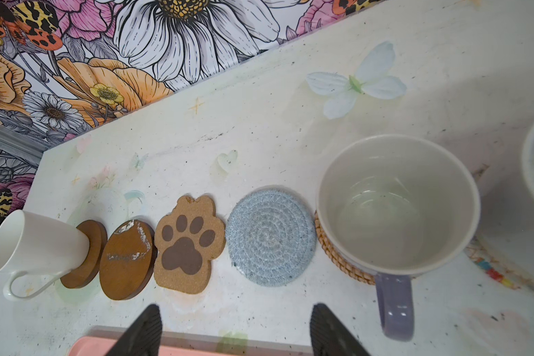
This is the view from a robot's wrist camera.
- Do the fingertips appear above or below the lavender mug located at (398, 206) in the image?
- Below
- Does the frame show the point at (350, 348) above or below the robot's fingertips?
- Below
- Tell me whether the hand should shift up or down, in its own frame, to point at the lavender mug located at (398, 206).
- Down
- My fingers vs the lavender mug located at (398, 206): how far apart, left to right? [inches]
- 5.8 in to the right
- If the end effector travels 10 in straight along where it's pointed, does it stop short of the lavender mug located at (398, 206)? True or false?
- False
